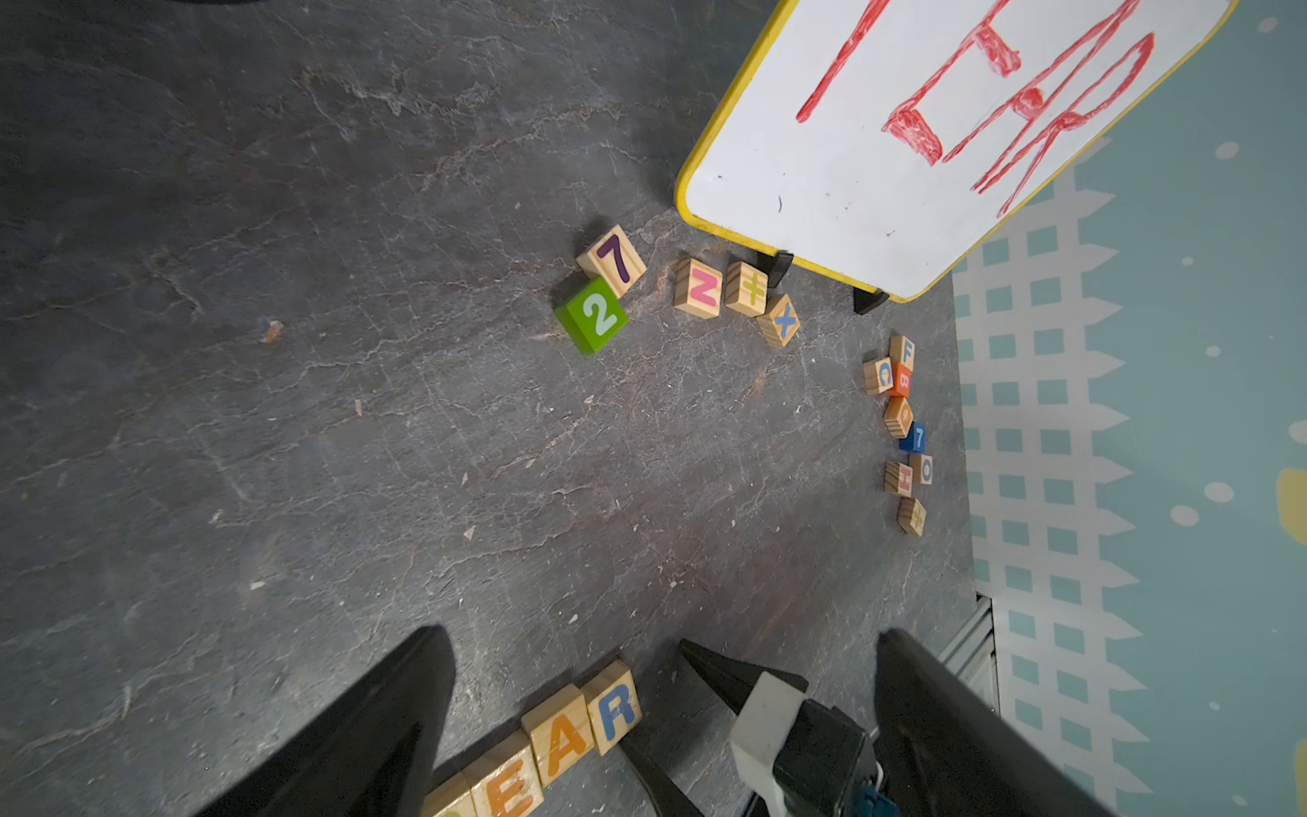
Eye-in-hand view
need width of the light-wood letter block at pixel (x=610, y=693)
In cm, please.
2.9 cm
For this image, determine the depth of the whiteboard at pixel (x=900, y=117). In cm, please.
28.4 cm
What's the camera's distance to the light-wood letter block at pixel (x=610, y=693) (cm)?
25.0 cm
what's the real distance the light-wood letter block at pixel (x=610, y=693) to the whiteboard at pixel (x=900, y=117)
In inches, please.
14.3 in
